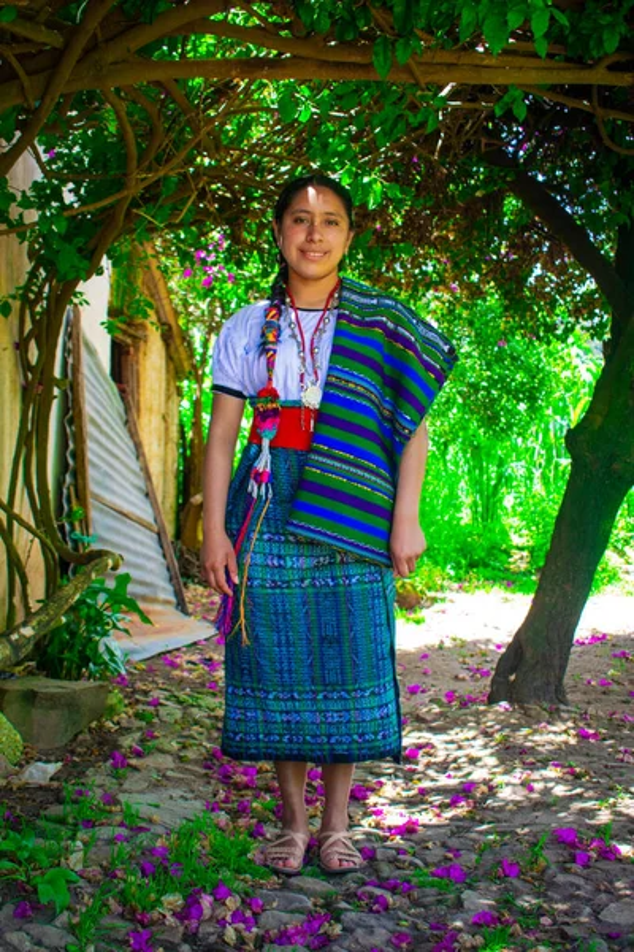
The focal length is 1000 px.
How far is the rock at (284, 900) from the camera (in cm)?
246.5
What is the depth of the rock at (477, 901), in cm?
248.6
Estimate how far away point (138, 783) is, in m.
3.352
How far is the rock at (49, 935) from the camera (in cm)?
209.4
